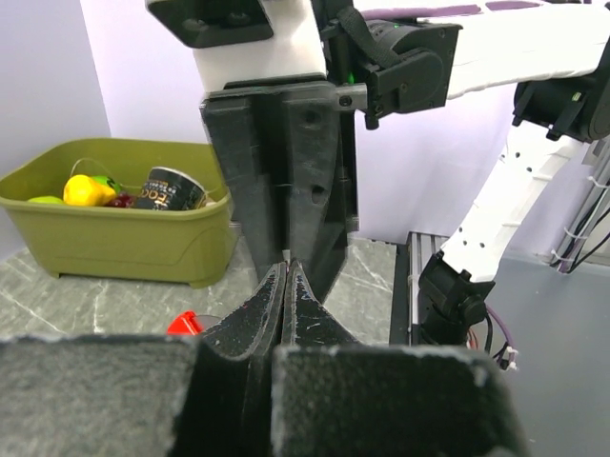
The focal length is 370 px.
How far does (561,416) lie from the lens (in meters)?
0.480

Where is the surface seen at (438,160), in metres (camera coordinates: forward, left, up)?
(0.730, -0.265, 0.138)

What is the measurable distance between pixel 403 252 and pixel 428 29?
578 mm

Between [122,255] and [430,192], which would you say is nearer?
[122,255]

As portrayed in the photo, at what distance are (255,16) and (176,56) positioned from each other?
0.683m

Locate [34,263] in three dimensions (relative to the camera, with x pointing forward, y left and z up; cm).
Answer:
(68.3, 49.8, -6.0)

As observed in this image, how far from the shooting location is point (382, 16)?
0.274 m

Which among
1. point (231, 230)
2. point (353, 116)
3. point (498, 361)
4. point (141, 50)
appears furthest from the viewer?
point (141, 50)

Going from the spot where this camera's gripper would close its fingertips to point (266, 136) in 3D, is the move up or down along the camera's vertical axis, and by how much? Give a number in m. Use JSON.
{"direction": "up", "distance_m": 0.060}

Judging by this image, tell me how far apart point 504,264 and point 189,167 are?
0.674 metres

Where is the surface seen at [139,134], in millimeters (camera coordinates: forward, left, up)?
(853, 377, 222)

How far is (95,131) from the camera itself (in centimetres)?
82.8

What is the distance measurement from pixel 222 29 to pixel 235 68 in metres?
0.019

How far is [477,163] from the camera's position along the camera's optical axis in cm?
71.7

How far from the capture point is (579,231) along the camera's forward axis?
2.293 ft

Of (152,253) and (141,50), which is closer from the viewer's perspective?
(152,253)

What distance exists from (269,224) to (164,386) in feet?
0.468

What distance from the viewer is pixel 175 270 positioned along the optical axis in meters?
0.617

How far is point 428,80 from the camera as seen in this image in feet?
0.807

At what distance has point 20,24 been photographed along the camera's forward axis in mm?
625

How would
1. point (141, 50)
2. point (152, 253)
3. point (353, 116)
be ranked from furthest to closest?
point (141, 50)
point (152, 253)
point (353, 116)

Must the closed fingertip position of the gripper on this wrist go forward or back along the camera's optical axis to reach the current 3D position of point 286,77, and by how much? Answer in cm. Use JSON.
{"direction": "forward", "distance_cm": 2.0}

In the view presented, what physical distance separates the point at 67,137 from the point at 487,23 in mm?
792

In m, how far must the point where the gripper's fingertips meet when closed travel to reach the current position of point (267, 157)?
0.057

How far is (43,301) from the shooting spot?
0.606 metres

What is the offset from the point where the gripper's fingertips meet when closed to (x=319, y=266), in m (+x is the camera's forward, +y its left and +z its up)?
(0.054, -0.015, -0.001)

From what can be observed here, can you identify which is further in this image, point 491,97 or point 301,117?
point 491,97
